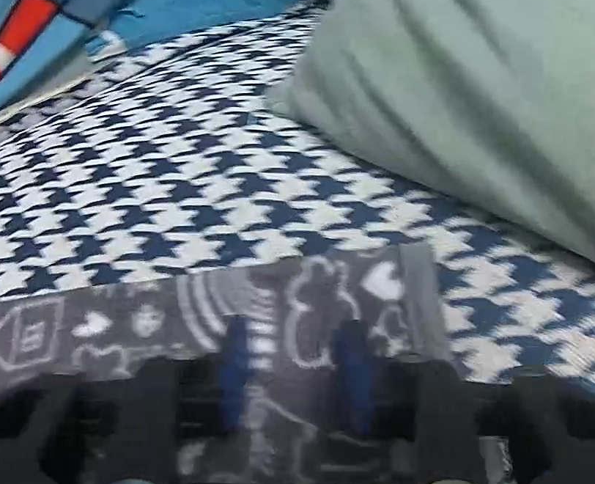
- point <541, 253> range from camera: 18.3 cm
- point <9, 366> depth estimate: 15.5 cm
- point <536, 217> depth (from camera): 17.4 cm
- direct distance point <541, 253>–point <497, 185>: 3.0 cm
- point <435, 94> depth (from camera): 19.0 cm
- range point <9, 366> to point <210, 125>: 15.7 cm
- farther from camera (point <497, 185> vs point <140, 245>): point <140, 245>
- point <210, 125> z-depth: 26.7 cm
